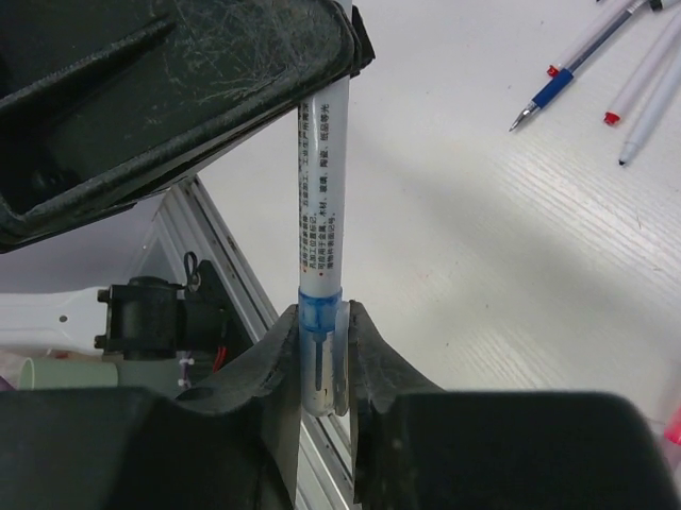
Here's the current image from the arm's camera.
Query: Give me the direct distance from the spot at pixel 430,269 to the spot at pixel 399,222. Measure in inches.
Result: around 2.2 inches
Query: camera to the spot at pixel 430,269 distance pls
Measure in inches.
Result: around 13.9 inches
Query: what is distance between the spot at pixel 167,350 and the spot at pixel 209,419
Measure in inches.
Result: around 17.7 inches
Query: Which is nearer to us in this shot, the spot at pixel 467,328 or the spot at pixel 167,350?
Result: the spot at pixel 467,328
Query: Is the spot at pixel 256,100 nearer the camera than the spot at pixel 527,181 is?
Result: yes
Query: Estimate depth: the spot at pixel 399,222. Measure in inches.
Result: around 15.0 inches
